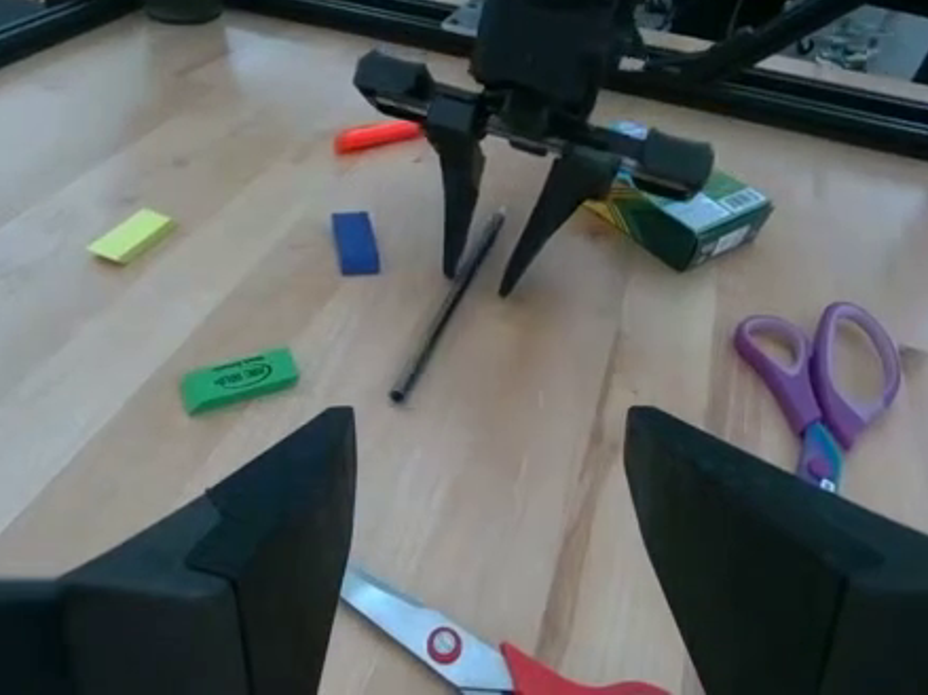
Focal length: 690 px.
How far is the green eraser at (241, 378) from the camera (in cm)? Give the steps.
Actual span ≈ 4.8 cm
Edges: (183, 395), (295, 364)
Span in the image = √((295 − 183)² + (395 − 364)²) = 116 px
Depth = focal length × actual span / span in the image = 690 × 4.8 / 116 = 28.6 cm
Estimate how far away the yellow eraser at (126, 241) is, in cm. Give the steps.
Actual span ≈ 4.0 cm
Edges: (104, 257), (164, 216)
Span in the image = √((164 − 104)² + (257 − 216)²) = 73 px
Depth = focal length × actual span / span in the image = 690 × 4.0 / 73 = 37.8 cm
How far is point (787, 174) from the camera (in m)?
0.491
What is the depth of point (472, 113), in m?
0.330
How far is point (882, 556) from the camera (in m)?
0.061
